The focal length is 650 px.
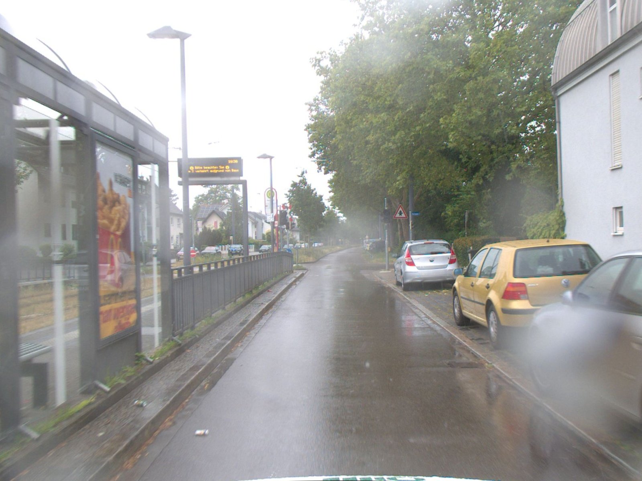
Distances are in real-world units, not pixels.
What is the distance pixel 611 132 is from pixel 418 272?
254 inches

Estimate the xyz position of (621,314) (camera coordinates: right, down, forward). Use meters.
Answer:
(2.19, 0.51, 4.65)

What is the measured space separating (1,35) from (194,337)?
5.65 metres

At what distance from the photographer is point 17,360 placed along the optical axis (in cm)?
422

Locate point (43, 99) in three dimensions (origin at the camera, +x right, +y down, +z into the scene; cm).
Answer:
(-198, -96, 468)

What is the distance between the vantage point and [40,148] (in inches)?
278

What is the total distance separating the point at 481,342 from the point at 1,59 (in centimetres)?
752

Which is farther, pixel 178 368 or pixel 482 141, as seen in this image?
pixel 482 141

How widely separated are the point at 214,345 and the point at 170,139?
2.94 meters

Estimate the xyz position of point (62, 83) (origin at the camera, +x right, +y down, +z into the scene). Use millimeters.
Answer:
(-1969, -1140, 5000)

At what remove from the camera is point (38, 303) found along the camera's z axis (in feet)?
63.0

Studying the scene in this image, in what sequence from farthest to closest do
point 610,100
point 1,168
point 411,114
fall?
point 411,114 → point 610,100 → point 1,168

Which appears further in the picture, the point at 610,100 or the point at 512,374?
the point at 610,100

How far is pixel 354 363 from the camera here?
8.30 metres

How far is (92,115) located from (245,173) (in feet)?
36.7

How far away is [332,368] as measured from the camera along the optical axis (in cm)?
807

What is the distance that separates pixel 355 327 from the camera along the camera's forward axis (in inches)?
459

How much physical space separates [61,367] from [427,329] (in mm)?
15305

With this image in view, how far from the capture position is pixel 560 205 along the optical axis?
768 inches

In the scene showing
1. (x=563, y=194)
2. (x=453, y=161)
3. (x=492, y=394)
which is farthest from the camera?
(x=453, y=161)

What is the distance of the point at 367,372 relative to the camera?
7.73 metres

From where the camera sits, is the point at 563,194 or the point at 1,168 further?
the point at 563,194

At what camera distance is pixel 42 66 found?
4593mm
